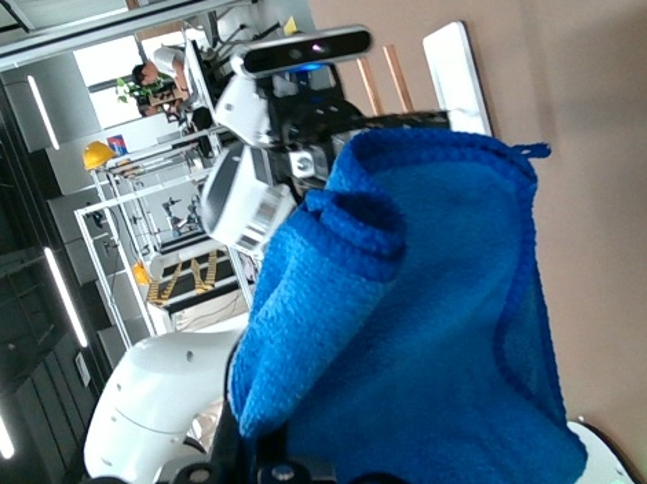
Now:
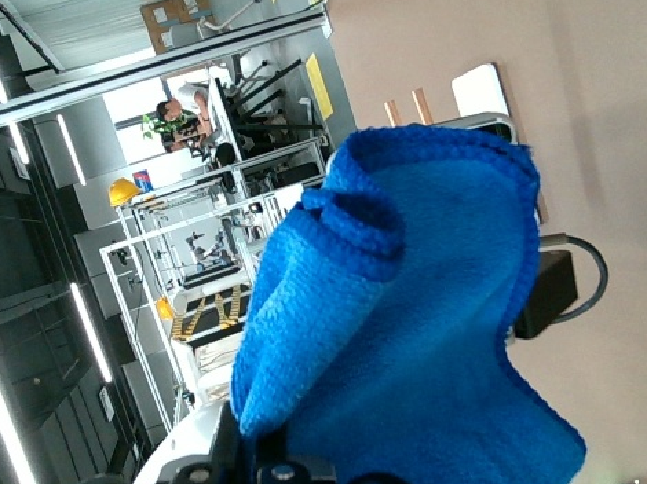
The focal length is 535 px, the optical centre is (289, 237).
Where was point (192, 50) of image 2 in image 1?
[166, 5]
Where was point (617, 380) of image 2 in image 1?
[567, 324]
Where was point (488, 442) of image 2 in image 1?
moved
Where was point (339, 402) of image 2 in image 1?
moved
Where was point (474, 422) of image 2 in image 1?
moved
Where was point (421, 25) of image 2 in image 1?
out of view
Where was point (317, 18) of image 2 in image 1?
out of view
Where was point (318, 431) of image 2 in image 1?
moved
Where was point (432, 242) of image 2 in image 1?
moved
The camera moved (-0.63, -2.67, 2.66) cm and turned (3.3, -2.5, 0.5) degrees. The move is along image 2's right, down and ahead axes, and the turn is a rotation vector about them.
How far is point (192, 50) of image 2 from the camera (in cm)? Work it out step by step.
In image 1: (166, 5)
Lens distortion: small
With the camera's turn undone = (166, 5) rotated by (-3.3, 2.5, -0.5) degrees = (191, 44)
Parallax in y = 44 − 50 = -6 px, too small to triangulate
Estimated depth ≈ 136.7 cm
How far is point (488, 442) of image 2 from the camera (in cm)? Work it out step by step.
In image 1: it moved, so can't triangulate
Estimated depth ≈ 16.3 cm
